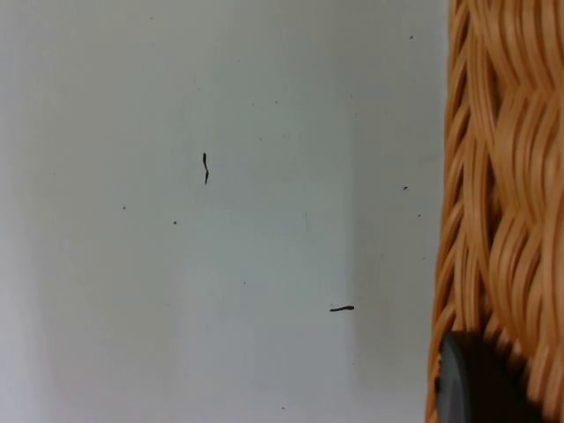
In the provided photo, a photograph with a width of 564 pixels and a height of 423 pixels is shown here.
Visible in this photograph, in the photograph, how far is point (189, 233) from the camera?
231 millimetres

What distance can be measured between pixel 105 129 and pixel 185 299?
77 millimetres

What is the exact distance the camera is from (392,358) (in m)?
0.276

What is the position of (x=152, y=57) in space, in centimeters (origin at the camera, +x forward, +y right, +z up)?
(21.8, -5.3, 6.6)

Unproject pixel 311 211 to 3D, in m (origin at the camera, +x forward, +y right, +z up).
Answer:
(0.249, 0.012, 0.005)

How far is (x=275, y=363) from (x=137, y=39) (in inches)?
6.00

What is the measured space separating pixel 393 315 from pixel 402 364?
2.7 centimetres

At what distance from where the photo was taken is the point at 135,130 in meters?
0.218

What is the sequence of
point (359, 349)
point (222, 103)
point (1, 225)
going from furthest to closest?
point (359, 349) → point (222, 103) → point (1, 225)

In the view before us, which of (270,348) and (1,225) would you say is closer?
(1,225)

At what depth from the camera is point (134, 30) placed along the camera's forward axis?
0.214 m

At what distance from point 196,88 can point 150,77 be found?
0.061ft

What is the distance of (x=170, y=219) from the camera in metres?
0.227

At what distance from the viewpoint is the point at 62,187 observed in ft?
0.682

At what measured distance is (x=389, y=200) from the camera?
0.870 ft

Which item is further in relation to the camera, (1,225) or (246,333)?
(246,333)

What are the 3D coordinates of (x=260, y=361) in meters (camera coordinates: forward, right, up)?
(0.249, -0.012, -0.064)

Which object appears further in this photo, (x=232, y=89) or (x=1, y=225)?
(x=232, y=89)

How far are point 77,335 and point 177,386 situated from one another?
49 mm

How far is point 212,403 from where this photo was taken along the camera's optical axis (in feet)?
0.793

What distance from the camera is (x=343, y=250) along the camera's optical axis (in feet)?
0.846

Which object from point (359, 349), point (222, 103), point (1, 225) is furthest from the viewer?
point (359, 349)

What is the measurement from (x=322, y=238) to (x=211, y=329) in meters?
0.066
